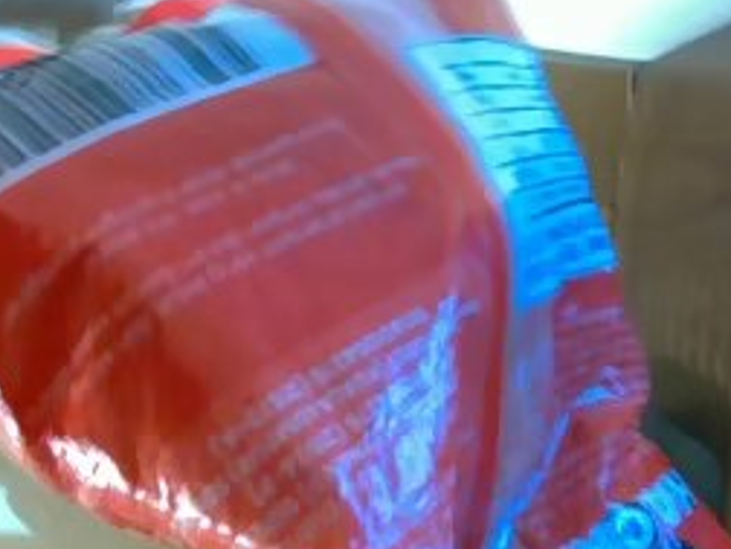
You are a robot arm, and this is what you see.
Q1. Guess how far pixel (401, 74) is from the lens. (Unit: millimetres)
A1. Roughly 102 mm.

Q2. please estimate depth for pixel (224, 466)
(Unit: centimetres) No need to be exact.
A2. It's 8 cm away.

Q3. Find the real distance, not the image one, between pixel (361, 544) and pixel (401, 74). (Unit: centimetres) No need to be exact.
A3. Roughly 5 cm in a straight line.

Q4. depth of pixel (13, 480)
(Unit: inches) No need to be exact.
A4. About 38 in from the camera.

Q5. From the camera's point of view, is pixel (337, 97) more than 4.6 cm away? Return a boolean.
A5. true

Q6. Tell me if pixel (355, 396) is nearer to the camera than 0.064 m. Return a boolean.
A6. false

